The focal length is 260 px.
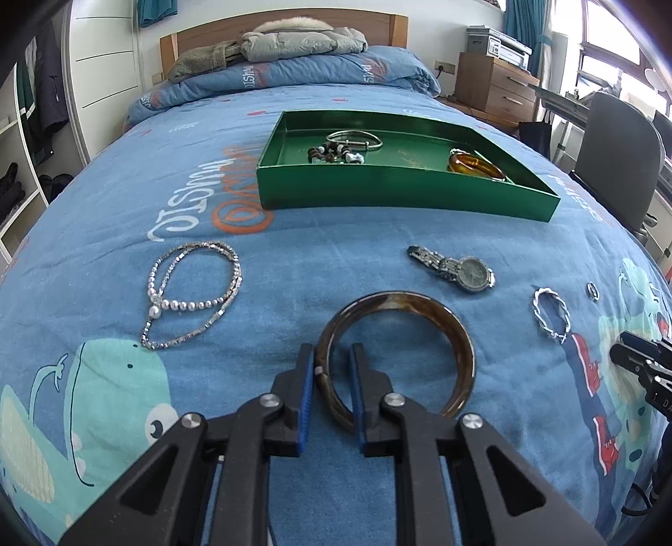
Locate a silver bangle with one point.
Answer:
(355, 138)

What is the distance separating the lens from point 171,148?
331 millimetres

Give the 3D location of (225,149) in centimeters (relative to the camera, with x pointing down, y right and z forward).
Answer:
(-17.8, -14.4, 29.1)

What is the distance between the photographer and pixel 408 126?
32.6 centimetres

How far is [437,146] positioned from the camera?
12.35 inches

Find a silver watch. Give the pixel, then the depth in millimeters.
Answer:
(455, 268), 142 millimeters

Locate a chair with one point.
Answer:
(618, 155)

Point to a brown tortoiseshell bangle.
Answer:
(420, 305)

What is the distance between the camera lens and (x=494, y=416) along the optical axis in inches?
3.72

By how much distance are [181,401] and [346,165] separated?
0.174m

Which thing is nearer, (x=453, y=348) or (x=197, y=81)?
(x=453, y=348)

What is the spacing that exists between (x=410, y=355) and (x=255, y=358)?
7.4 centimetres

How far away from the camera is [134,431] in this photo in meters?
0.085

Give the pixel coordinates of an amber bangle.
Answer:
[475, 166]

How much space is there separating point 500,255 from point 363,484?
0.170 metres

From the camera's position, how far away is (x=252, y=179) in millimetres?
221

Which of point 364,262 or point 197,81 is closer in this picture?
point 364,262

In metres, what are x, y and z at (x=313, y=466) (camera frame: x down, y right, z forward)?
(0.076, -0.008, 0.087)

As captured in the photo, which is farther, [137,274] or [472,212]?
[472,212]

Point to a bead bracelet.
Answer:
(334, 153)

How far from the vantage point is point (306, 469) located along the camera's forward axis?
0.086m

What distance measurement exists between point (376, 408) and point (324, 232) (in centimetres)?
12.3

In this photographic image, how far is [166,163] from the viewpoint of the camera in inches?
11.14
